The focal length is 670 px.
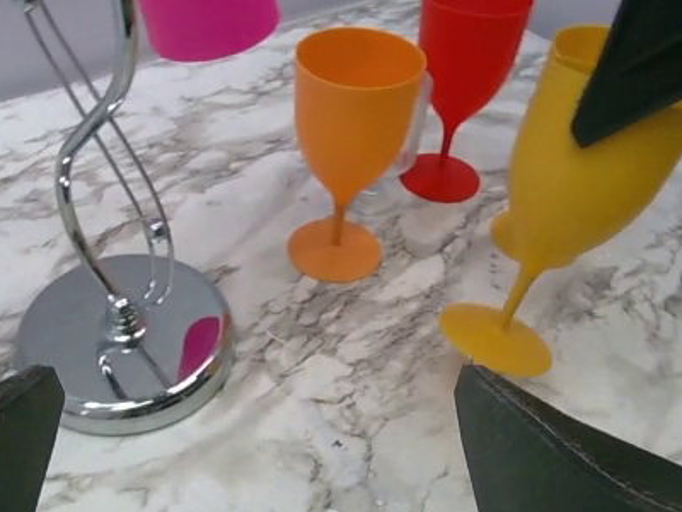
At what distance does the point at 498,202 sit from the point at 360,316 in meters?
0.197

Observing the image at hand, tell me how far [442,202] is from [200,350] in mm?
275

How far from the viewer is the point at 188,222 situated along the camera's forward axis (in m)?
0.552

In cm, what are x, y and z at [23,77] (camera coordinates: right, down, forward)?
(-33.0, -18.5, 67.7)

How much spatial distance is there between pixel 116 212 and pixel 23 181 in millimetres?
98

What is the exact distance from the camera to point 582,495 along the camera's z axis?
0.089 m

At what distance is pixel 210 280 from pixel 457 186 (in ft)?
0.844

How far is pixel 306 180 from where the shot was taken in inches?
24.02

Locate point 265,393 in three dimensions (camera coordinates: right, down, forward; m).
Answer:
(-0.050, 0.090, 0.433)

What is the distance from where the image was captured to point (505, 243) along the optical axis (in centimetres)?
57.1

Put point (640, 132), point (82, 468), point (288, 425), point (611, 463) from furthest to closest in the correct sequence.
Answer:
1. point (288, 425)
2. point (82, 468)
3. point (640, 132)
4. point (611, 463)

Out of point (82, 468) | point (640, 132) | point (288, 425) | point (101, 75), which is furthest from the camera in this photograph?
point (101, 75)

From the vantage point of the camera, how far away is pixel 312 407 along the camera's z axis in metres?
0.429

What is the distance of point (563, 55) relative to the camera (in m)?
0.369

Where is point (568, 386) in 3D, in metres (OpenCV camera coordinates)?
(0.155, 0.090, 0.464)

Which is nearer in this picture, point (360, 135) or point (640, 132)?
point (640, 132)

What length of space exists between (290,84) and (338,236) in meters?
0.272

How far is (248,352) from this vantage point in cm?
45.7

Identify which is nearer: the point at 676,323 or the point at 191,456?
the point at 191,456

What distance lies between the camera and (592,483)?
86mm

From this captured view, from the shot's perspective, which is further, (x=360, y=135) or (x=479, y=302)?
(x=479, y=302)

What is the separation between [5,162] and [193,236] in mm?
202

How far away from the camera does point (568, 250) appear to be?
389 mm
